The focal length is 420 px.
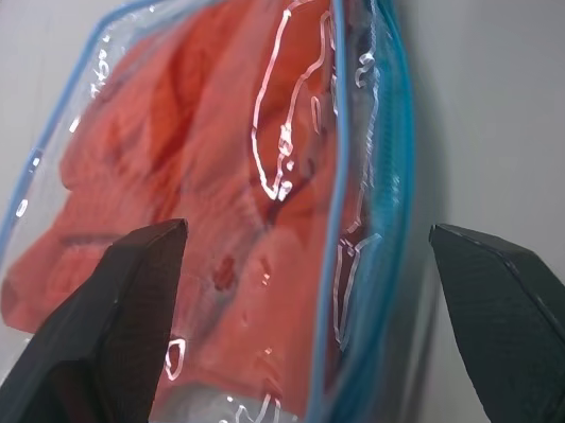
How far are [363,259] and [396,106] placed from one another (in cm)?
4.9

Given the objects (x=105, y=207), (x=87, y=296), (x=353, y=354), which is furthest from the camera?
(x=105, y=207)

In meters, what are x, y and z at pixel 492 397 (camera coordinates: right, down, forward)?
(0.038, 0.034, 0.076)

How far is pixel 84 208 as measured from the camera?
0.176 meters

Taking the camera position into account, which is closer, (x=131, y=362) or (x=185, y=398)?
(x=131, y=362)

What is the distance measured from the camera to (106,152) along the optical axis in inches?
7.05

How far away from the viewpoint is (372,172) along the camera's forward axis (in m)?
0.118

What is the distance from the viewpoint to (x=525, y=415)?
6.7cm

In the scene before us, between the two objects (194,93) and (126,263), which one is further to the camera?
(194,93)

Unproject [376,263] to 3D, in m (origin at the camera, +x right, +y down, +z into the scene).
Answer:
(0.024, 0.014, 0.109)

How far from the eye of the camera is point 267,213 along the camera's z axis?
0.131 meters

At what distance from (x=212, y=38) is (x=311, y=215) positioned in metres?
0.102

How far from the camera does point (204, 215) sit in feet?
0.477

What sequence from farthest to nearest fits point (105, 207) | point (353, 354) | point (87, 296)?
point (105, 207) → point (353, 354) → point (87, 296)

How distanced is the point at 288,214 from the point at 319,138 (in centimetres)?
2.5

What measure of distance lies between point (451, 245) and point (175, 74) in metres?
0.139

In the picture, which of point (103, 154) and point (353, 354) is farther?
point (103, 154)

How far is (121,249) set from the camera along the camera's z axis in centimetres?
7.7

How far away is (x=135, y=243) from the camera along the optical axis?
79 mm

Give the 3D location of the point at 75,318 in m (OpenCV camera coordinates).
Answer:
(-0.031, 0.016, 0.062)

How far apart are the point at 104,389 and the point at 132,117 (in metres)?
0.141

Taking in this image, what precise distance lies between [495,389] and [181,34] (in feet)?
0.601

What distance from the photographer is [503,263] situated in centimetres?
7.2
